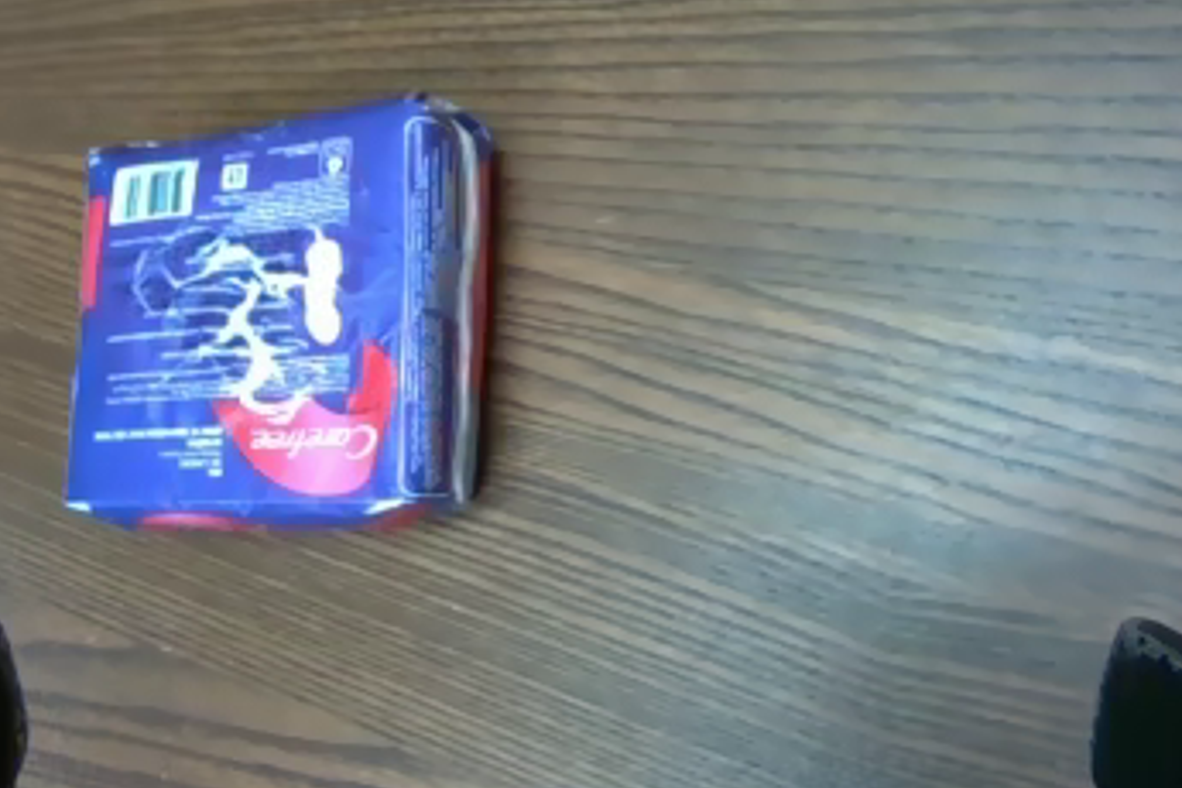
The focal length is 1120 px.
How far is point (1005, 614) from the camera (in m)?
0.291
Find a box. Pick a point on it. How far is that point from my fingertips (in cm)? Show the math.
Where the fingertips would meet: pixel (549, 680), depth ~ 9.5 cm
Box: pixel (279, 313), depth ~ 31.9 cm
Forward = object depth - fingertip depth = 31.9 - 9.5 = 22.4 cm
Right of the fingertips ~ -7.8 cm
Down from the fingertips ~ -2.3 cm
Straight-line distance = sqrt(forward**2 + right**2 + down**2) = sqrt(22.4**2 + (-7.8)**2 + (-2.3)**2) = 23.8 cm
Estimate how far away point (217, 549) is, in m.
0.383
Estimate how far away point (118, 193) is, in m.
0.354
